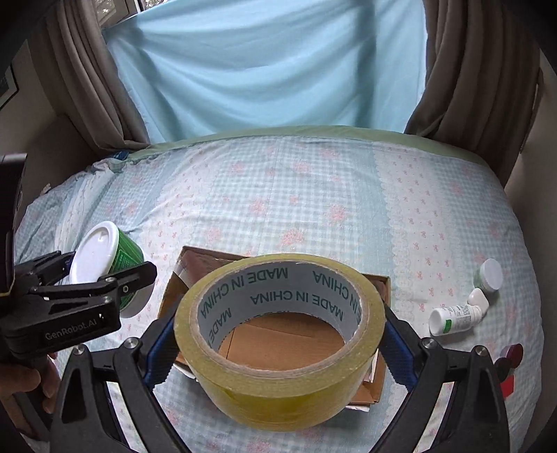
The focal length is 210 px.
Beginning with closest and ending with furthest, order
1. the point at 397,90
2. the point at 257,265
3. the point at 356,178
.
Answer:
the point at 257,265 → the point at 356,178 → the point at 397,90

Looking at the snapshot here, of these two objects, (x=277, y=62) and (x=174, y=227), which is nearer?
(x=174, y=227)

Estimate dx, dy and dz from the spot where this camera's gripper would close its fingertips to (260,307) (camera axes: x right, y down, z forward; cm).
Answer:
(-1.3, 0.8, 0.4)

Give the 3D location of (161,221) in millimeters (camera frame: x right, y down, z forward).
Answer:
(-307, -44, 498)

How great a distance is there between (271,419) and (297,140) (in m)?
0.62

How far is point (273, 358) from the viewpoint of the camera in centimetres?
30.4

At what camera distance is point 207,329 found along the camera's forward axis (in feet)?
0.32

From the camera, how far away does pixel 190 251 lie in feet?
1.06

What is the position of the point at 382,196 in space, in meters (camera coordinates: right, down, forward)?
(0.232, -0.093, 0.432)

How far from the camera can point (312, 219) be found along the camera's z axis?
0.43 m

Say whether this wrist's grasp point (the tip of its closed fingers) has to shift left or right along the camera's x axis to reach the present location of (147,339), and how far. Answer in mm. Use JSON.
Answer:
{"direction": "left", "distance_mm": 58}

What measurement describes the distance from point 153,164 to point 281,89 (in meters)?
0.57

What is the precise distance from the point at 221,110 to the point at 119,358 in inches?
39.34

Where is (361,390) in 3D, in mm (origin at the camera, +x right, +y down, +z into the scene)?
(108, 200, 214)

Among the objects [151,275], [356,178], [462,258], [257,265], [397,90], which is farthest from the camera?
[397,90]

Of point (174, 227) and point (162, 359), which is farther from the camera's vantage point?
point (174, 227)

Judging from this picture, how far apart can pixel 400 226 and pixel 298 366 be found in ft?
1.08

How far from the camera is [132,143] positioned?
78.8 cm

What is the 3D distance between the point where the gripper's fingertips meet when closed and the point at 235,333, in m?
0.25

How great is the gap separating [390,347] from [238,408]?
0.07 metres

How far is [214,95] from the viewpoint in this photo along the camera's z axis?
74.7cm

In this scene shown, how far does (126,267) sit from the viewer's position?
0.446 feet

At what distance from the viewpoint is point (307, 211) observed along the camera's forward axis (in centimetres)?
44.1

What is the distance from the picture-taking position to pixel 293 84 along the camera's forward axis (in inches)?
26.45

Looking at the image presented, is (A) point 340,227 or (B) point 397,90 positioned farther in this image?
(B) point 397,90

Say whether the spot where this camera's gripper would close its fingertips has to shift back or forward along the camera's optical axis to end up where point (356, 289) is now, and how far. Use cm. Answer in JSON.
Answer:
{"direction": "back", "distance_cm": 3.0}

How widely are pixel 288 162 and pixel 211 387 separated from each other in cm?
52.8
